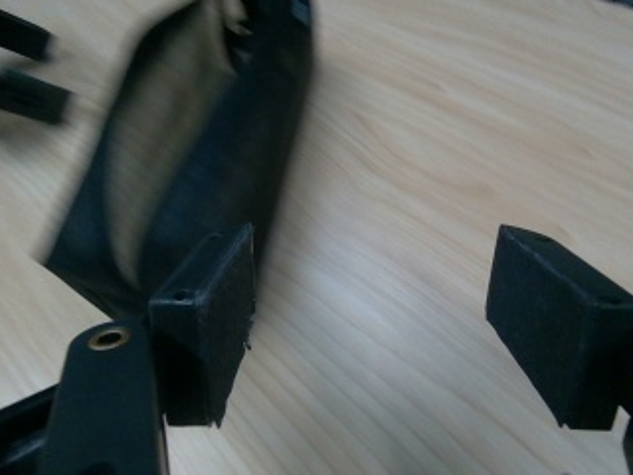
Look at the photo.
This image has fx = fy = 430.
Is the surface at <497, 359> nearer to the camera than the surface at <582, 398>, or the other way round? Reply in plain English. Of the surface at <582, 398> and the surface at <497, 359>, the shallower in depth is the surface at <582, 398>.
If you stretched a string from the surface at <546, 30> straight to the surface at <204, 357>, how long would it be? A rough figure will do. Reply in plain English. Straight-line distance, the surface at <546, 30> to the surface at <204, 357>: 364 millimetres.
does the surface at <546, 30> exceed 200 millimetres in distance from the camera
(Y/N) Y.
